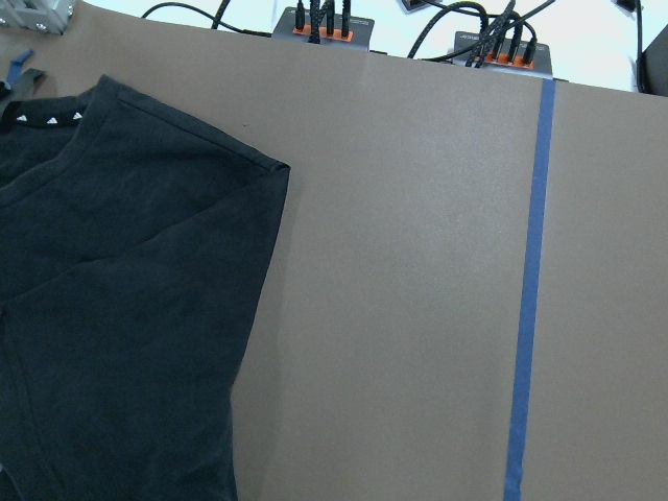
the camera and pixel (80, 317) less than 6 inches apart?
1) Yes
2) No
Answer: 2)
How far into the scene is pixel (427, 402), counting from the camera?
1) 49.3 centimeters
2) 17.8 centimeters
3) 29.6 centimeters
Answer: 3)
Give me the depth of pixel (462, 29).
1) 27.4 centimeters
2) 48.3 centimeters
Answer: 2)
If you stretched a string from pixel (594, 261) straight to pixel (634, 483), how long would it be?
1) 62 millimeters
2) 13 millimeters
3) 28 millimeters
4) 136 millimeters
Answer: 4)
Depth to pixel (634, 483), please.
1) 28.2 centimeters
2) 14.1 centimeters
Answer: 1)
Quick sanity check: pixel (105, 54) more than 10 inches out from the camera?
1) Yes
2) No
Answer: 1)
